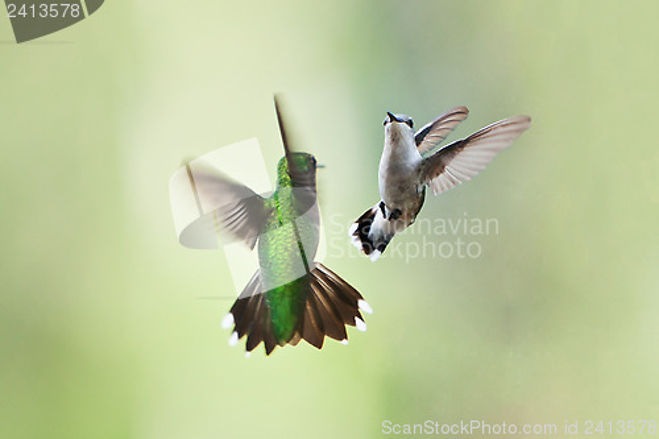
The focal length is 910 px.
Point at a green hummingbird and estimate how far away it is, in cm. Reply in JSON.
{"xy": [284, 257], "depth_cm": 33.1}
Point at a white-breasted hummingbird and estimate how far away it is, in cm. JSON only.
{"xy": [425, 170], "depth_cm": 30.6}
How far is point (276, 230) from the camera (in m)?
0.335
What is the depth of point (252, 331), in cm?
33.5
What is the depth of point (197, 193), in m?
0.302
